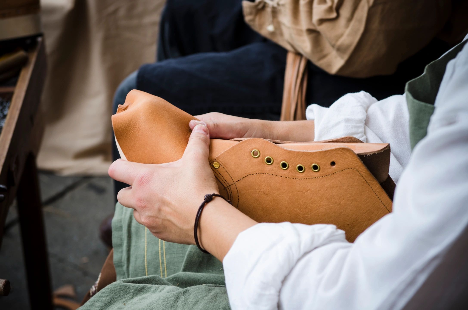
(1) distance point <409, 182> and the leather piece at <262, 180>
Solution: 19.8 centimeters
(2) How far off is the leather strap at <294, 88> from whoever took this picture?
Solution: 85.3 centimeters
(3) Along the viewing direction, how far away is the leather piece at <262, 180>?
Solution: 58.9 centimeters
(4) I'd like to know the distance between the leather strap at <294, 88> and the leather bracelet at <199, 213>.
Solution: 38.8 centimeters
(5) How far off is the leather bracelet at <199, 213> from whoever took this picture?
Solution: 53.1 centimeters
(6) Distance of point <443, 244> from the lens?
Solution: 41.0 centimeters
